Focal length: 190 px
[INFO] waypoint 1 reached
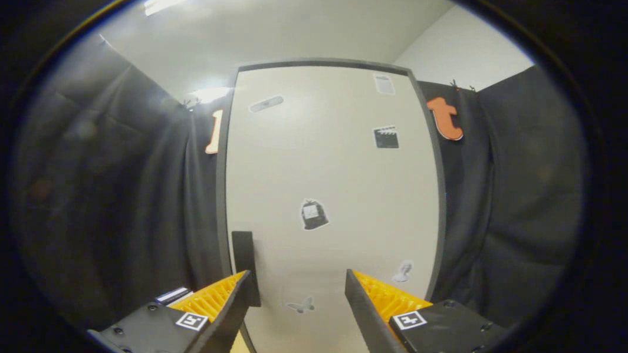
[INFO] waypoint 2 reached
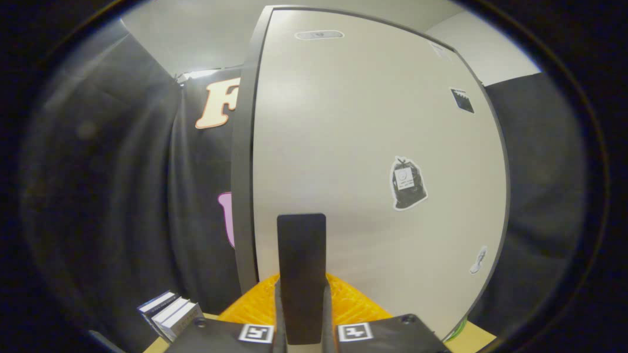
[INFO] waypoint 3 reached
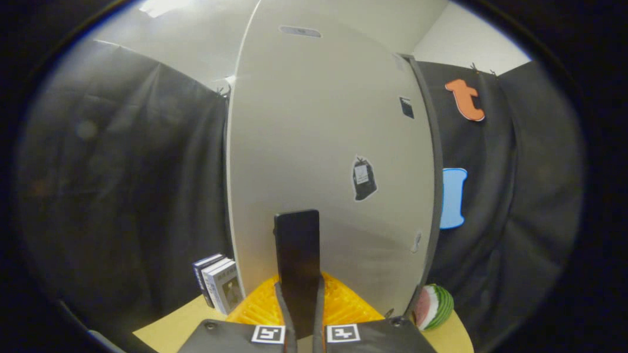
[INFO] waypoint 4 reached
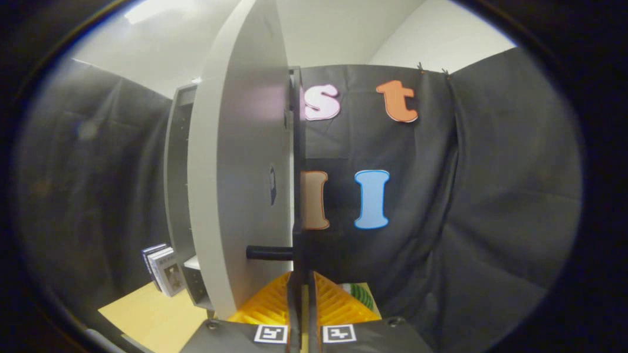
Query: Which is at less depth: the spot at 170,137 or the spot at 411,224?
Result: spot at 170,137
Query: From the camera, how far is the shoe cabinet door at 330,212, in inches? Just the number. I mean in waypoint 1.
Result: 10.3
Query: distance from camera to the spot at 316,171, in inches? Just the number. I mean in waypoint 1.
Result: 10.7
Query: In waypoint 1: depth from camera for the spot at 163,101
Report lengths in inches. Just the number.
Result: 27.5
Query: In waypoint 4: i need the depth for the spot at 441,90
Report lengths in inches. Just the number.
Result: 28.0
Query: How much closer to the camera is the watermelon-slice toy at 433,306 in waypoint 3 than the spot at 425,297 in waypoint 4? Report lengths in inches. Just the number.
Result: 13.0
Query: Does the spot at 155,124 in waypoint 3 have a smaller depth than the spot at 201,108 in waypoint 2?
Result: Yes.
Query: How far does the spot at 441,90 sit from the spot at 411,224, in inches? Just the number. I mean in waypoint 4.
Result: 30.4
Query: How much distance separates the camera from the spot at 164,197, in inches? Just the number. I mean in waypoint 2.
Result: 25.6
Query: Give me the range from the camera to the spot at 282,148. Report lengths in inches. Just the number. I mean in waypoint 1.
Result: 10.8
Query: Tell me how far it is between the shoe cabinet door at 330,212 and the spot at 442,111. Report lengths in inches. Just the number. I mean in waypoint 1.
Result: 35.1
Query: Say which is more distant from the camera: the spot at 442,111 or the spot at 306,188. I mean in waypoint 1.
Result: spot at 442,111
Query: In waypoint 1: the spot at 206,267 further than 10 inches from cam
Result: Yes.
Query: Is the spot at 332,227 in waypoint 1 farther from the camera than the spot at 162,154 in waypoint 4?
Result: No.
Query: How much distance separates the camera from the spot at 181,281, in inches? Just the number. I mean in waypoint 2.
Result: 22.9
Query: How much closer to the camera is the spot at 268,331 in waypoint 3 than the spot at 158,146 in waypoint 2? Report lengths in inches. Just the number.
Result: 22.9
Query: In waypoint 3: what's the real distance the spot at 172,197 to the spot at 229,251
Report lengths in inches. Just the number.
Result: 20.0
